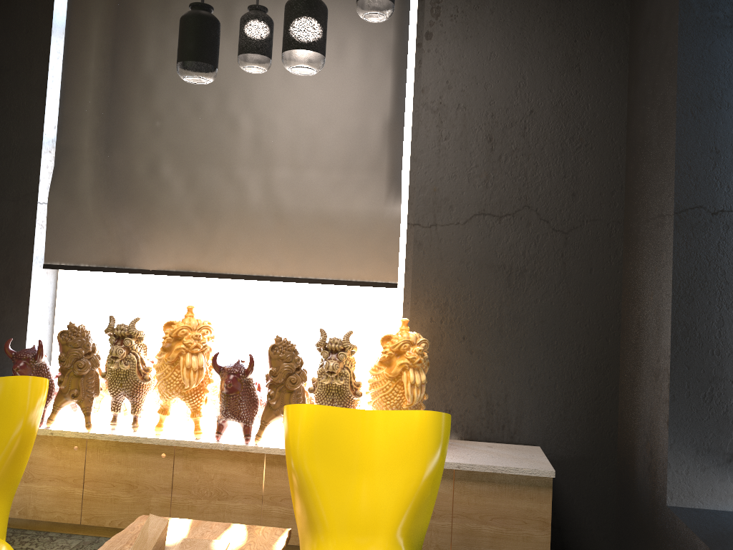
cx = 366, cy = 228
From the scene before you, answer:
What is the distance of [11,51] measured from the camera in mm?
3989

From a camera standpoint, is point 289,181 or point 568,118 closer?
point 568,118

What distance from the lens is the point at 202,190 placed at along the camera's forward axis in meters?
3.81

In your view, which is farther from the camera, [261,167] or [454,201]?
[261,167]

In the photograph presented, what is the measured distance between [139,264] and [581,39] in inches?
113

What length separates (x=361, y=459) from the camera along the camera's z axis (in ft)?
7.77

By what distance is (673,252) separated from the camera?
2.67m

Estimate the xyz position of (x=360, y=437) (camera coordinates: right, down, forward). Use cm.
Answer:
(-2, 79, 240)

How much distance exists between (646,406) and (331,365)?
4.78 feet

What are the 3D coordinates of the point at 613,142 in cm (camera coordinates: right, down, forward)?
(132, -46, 339)

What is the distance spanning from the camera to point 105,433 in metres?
3.12

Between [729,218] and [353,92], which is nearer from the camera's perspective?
[729,218]

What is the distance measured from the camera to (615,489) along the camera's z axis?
3.28 meters

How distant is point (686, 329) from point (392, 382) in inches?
50.8

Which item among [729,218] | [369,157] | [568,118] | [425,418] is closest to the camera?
[425,418]

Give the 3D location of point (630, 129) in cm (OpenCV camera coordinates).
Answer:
(139, -52, 333)

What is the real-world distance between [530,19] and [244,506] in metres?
2.93

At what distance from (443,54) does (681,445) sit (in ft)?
7.36

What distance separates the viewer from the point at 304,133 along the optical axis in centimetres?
378

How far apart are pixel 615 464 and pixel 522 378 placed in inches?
25.2

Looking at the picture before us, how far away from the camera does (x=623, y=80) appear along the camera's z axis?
3407 mm

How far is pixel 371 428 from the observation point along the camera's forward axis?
2412 millimetres

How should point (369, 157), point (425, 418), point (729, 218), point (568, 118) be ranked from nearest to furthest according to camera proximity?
point (425, 418) < point (729, 218) < point (568, 118) < point (369, 157)
